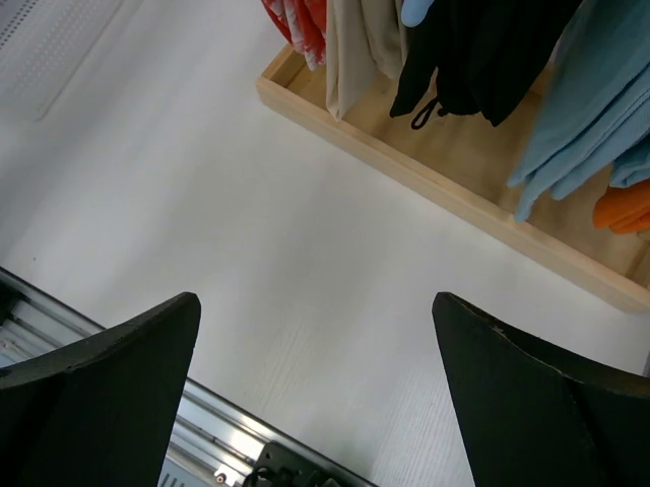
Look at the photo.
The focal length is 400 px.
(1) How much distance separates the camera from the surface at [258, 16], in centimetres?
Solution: ~66.2 cm
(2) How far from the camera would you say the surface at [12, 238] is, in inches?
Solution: ~23.3 in
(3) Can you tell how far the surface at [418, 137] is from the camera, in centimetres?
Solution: ~56.6 cm
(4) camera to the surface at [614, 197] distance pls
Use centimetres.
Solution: ~33.2 cm
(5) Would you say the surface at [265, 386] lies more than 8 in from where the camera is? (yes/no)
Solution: Yes
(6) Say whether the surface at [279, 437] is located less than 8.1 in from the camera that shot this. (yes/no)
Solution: No
